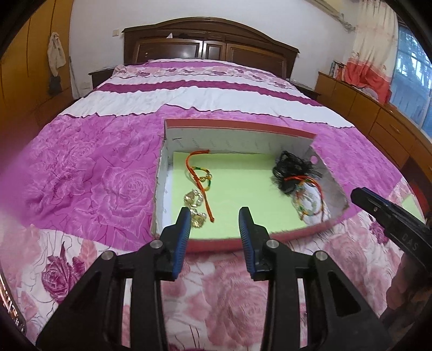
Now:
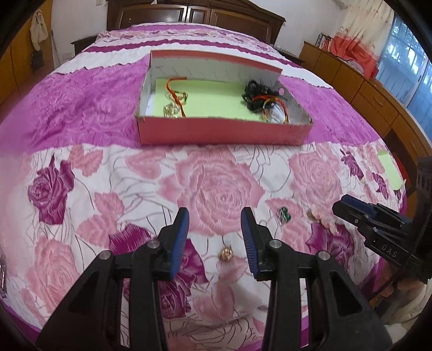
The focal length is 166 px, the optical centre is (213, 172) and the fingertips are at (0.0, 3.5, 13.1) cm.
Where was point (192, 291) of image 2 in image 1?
out of view
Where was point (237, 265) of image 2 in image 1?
out of view
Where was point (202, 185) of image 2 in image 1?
[230, 301]
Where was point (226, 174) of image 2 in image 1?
[256, 286]
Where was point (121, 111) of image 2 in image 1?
[135, 196]
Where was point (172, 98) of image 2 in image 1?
[193, 180]
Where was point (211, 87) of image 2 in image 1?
[237, 160]
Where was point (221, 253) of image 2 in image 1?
out of view
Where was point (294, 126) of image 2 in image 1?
[331, 219]
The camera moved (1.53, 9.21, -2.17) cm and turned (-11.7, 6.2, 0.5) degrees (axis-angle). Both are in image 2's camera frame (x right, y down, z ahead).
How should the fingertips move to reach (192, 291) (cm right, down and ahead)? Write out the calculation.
Match in image 1: out of view, so can't triangulate
Estimated depth ≈ 11.5 cm
Right of the camera ≈ -1.8 cm
Down from the camera ≈ 10.3 cm
Offset = (right, down, depth) - fingertips = (-1.8, 10.3, 11.5) - (0.0, 3.5, 13.1) = (-1.8, 6.8, -1.6) cm
Between the fingers? no
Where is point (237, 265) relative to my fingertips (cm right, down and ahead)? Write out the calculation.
Match in image 1: out of view, so can't triangulate
Estimated depth ≈ 13.6 cm
Right of the camera ≈ 2.2 cm
Down from the camera ≈ 8.6 cm
Offset = (right, down, depth) - fingertips = (2.2, 8.6, 13.6) - (0.0, 3.5, 13.1) = (2.2, 5.1, 0.5) cm
Between the fingers? no
